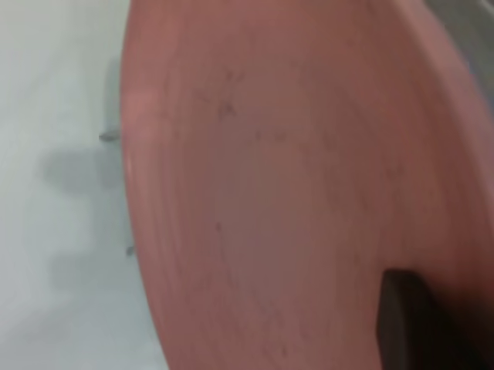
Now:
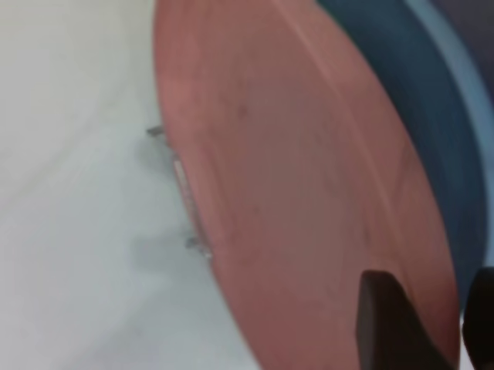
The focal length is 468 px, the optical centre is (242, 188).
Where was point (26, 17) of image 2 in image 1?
out of view
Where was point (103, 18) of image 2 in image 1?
[68, 15]
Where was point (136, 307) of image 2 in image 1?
[64, 307]
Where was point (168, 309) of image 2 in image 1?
[98, 312]
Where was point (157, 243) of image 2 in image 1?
[94, 244]
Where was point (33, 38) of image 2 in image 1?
out of view
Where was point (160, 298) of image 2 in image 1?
[91, 301]
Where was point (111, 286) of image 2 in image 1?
[41, 284]
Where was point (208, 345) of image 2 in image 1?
[133, 352]
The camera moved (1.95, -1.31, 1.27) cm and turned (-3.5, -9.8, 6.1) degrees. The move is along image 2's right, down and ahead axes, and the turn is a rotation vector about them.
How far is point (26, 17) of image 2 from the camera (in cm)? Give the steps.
Same point in image 1: out of view, so can't triangulate
Estimated depth ≈ 31.5 cm
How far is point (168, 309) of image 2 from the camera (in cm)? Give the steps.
Same point in image 1: (98, 312)
Lens distortion: small
With the camera's turn undone = (98, 312) rotated by (3.5, 9.8, -6.1) degrees = (195, 288)
Shift in x = 195 - 168 = 27 px
Pixels from centre = 195 - 242 = -47 px
Depth = (focal length × move right - pixels from centre × move ahead) / shift = (468 × 1.95 - (-47) × 1.27) / 27 = (912.6 - (-59.69)) / 27 = 972.29 / 27 = 36.0 cm
